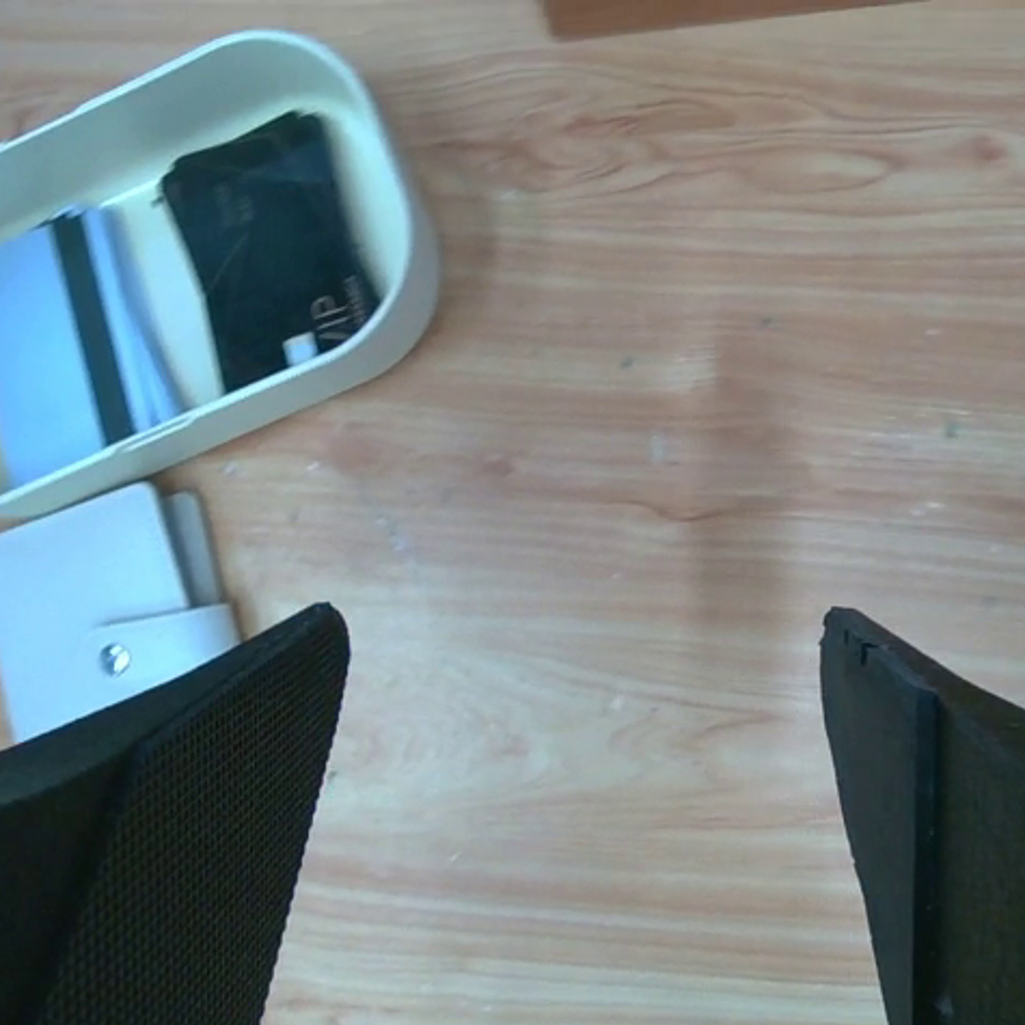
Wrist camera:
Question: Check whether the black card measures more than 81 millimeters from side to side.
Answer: no

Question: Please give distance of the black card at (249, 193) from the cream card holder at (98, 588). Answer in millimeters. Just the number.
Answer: 137

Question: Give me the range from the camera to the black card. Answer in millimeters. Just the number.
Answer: 300

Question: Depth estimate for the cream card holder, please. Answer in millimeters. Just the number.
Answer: 298

